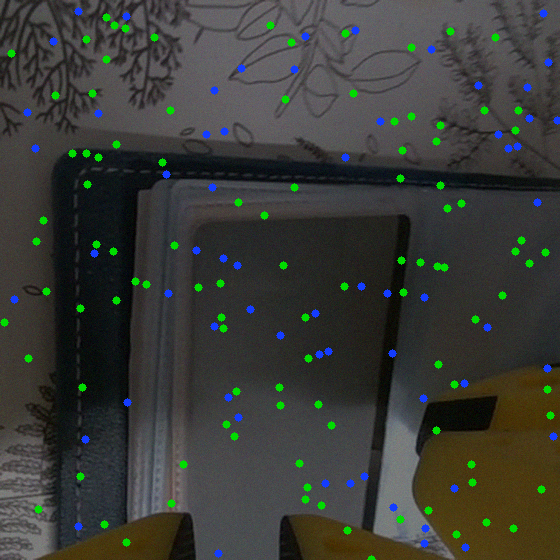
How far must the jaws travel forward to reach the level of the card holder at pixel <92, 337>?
0.024 m
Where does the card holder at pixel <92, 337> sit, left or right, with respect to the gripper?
left
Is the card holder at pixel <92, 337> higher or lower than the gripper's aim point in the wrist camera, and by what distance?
up 0.023 m
